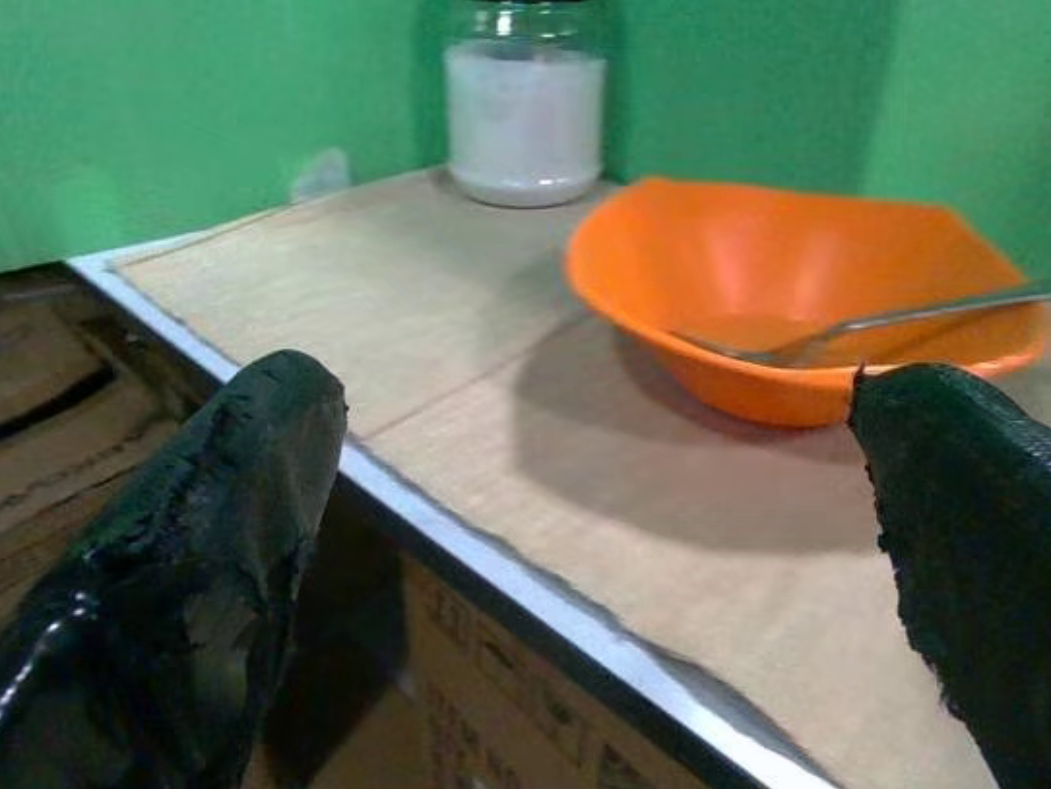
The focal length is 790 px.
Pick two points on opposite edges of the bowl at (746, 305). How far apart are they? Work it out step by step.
Physical size ≈ 16.0 cm
Edge pixels: (573, 287), (1045, 337)
Size in the image = √((1045 - 573)² + (337 - 287)²) = 475 px
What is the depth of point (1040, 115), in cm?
35.5
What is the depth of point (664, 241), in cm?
37.0
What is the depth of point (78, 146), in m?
0.433
